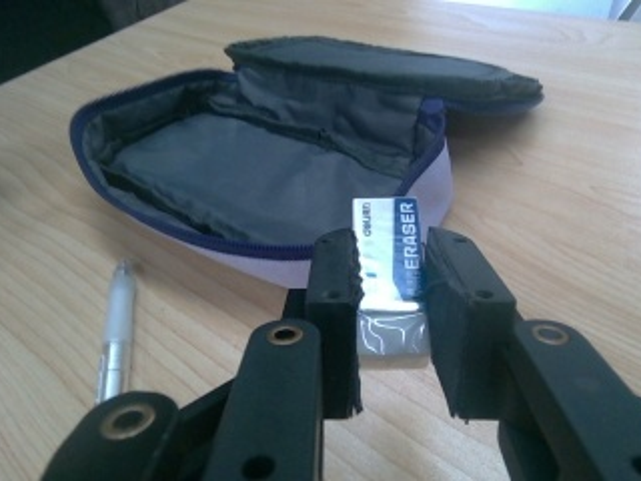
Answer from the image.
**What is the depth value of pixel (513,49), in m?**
0.335 meters

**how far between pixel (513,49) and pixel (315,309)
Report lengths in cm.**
34.5 centimeters

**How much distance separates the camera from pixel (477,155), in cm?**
25.0 centimeters

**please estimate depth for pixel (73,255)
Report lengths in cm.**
25.1 centimeters

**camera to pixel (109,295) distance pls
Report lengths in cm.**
21.4 centimeters

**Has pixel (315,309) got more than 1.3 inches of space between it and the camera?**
yes

